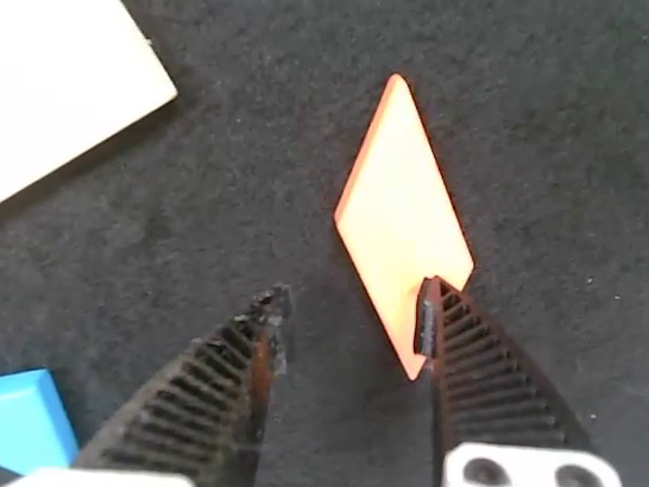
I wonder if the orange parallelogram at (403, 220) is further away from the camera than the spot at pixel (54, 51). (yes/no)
Yes.
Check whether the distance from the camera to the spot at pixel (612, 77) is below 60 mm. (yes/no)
No.
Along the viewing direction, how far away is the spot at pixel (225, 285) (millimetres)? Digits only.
134
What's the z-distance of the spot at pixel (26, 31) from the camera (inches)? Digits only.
4.1
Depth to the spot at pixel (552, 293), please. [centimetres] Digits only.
15.0
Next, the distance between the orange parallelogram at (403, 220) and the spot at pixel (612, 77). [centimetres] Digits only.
6.1
